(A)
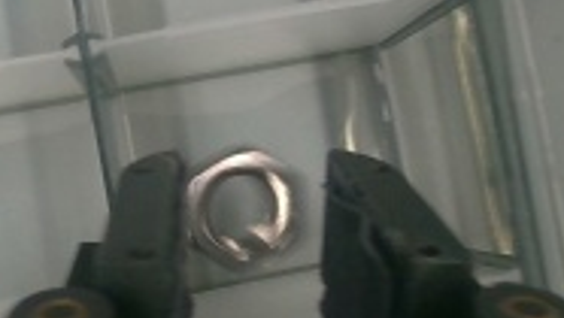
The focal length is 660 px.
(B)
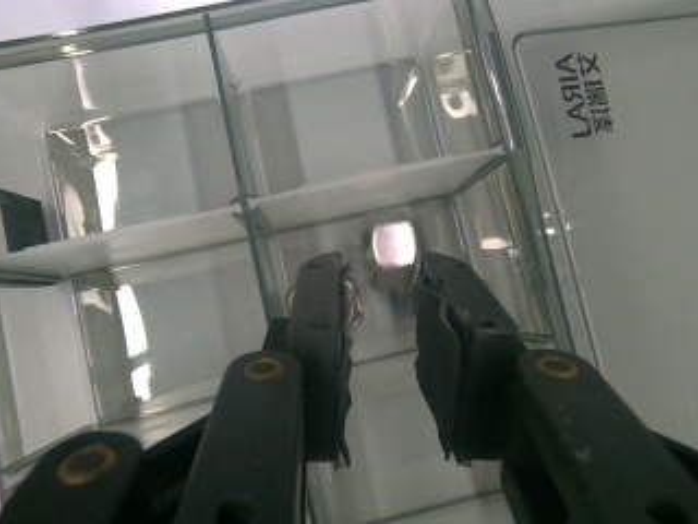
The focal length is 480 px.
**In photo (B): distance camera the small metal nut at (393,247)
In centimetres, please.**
13.1

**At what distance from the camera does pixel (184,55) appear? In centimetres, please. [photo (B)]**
15.2

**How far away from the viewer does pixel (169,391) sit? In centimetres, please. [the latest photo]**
14.5

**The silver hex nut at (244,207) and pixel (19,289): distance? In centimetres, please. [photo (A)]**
5.2

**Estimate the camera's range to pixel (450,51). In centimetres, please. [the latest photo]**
15.9

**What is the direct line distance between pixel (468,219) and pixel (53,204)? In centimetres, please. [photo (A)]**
9.3

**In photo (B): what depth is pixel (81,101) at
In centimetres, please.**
14.9

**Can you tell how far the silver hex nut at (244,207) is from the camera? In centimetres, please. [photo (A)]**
14.7

